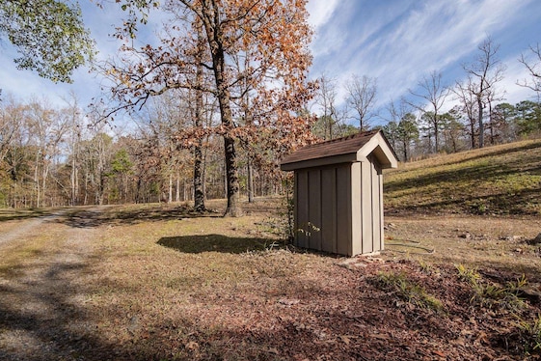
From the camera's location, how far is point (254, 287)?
382cm

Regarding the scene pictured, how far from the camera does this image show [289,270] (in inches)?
171

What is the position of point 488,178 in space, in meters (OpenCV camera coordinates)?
(10.11, -0.12, 13.66)

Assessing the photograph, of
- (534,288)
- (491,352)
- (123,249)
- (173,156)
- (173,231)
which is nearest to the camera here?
(491,352)

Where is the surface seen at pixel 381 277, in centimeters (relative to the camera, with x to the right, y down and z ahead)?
(137, 120, 366)

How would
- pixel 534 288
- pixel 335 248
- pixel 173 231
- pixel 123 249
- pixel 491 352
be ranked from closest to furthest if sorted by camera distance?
pixel 491 352 < pixel 534 288 < pixel 335 248 < pixel 123 249 < pixel 173 231

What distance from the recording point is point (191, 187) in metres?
42.5

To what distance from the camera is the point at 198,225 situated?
30.2 feet

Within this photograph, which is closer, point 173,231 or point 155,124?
point 173,231

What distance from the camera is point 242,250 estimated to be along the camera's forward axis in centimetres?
581

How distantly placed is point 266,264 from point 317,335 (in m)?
2.21

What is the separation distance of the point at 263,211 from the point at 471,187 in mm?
9288

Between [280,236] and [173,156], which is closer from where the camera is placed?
[280,236]

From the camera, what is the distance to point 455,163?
63.9 ft

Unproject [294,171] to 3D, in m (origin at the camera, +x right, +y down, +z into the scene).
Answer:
(0.47, -0.18, 5.72)

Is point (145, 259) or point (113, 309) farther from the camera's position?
point (145, 259)

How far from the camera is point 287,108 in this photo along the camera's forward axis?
9.95 m

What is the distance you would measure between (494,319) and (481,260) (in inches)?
81.3

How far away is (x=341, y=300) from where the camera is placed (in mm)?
3247

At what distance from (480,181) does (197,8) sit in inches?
549

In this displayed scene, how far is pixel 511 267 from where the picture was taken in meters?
4.04

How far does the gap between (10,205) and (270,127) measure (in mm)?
39347

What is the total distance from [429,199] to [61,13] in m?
15.1
